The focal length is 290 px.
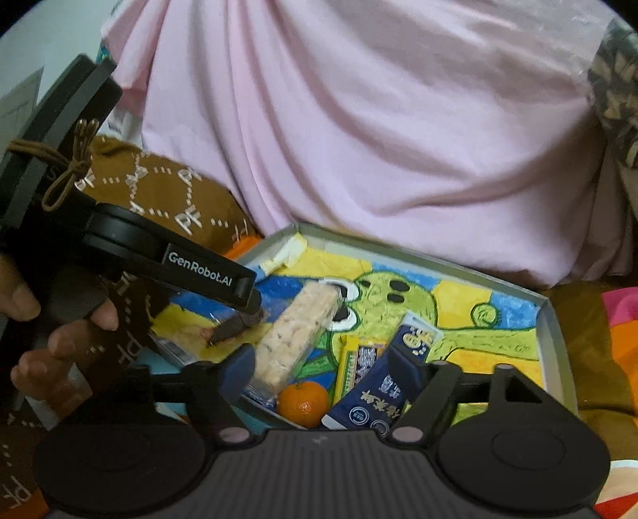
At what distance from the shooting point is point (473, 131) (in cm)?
31.9

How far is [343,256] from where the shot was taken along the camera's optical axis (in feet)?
1.246

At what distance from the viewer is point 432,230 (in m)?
0.347

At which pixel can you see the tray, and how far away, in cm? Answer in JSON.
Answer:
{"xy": [418, 259], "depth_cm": 34.3}

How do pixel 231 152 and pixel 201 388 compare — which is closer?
pixel 201 388

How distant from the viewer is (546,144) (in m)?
0.284

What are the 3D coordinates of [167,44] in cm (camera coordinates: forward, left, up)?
(33.5, 26.1, 39.6)

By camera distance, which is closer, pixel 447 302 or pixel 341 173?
pixel 447 302

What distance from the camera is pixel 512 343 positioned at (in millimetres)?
261

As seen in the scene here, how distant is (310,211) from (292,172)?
0.059 m

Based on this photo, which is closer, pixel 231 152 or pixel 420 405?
pixel 420 405

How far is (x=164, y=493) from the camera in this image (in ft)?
0.113

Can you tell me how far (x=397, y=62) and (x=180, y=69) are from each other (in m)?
0.335

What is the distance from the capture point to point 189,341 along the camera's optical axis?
209 mm

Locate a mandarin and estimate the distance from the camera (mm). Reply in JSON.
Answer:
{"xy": [305, 403], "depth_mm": 175}

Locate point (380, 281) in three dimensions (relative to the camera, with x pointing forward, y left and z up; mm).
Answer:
(343, -70, -5)

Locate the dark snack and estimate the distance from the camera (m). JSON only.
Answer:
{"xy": [235, 325], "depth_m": 0.241}

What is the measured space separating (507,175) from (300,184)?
27.5cm

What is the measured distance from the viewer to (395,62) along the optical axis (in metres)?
0.320

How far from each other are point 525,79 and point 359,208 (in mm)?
328
